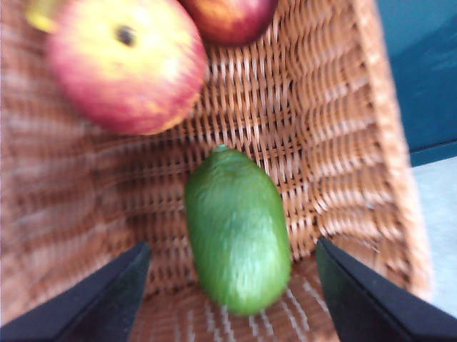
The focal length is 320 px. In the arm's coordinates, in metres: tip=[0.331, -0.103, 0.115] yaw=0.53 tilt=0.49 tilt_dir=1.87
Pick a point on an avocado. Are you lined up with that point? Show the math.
Avocado: at (238, 231)
Going straight down, the gripper lands at: (228, 242)
Offset right in the image ≈ 0.005 m
Offset up in the image ≈ 0.004 m
Image right, in the arm's axes = (cos(yaw), sin(yaw)) = (cos(0.53), sin(0.53)) = (0.863, 0.506)
Image up, in the arm's axes = (-sin(yaw), cos(yaw)) = (-0.506, 0.863)
Move = offset right * image right + offset up * image up = 0.005 * (0.863, 0.506) + 0.004 * (-0.506, 0.863) = (0.002, 0.006) m
New position = tip + move = (0.331, -0.103) + (0.002, 0.006) = (0.333, -0.097) m
Distance to move = sqrt(0.002^2 + 0.006^2) = 0.006 m
Lined up (within 0.02 m)? 0.006 < 0.02, so yes
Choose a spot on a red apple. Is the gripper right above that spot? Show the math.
Red apple: at (125, 64)
Going straight down, the gripper lands at: (228, 242)
Offset right in the image ≈ -0.045 m
Offset up in the image ≈ 0.076 m
Image right, in the arm's axes = (cos(yaw), sin(yaw)) = (cos(0.53), sin(0.53)) = (0.863, 0.506)
Image up, in the arm's axes = (-sin(yaw), cos(yaw)) = (-0.506, 0.863)
Move = offset right * image right + offset up * image up = -0.045 * (0.863, 0.506) + 0.076 * (-0.506, 0.863) = (-0.077, 0.043) m
New position = tip + move = (0.331, -0.103) + (-0.077, 0.043) = (0.254, -0.060) m
Distance to move = sqrt((-0.077)^2 + 0.043^2) = 0.088 m
Lined up (within 0.02 m)? 0.088 >= 0.02, so no
